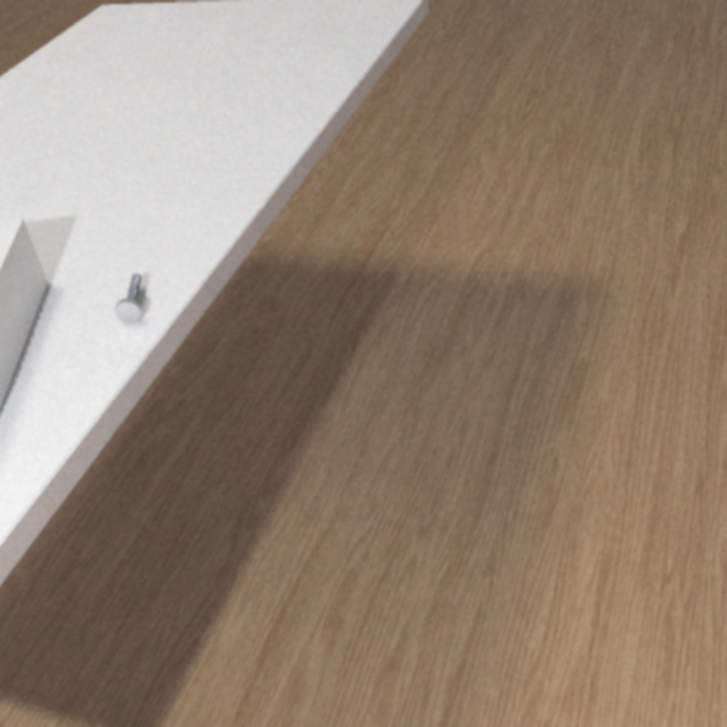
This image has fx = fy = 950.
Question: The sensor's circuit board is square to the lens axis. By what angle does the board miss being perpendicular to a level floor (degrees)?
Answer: 38 deg

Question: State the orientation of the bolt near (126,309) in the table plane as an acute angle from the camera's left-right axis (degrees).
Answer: 87 deg

